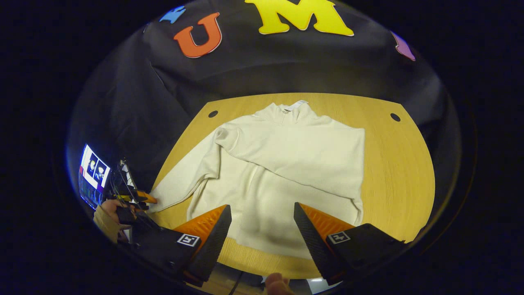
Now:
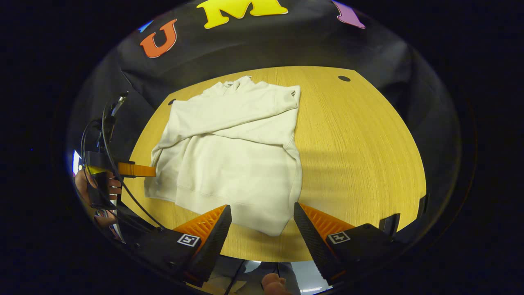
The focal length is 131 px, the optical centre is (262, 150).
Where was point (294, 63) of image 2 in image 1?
[349, 92]
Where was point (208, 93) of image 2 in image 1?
[263, 115]
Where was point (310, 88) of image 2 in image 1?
[370, 129]
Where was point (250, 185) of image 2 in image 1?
hidden
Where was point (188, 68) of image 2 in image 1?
[236, 78]
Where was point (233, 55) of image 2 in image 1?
[289, 72]
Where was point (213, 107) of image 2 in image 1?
[274, 137]
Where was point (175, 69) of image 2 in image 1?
[219, 77]
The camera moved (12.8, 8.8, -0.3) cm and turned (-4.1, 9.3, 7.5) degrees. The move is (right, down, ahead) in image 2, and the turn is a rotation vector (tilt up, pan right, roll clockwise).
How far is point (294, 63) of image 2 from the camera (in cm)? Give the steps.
In image 1: (349, 92)
Lens distortion: too large to triangulate
Depth ~ 49.1 cm
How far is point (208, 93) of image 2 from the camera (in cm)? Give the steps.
In image 1: (263, 115)
Lens distortion: too large to triangulate
Depth ~ 47.2 cm
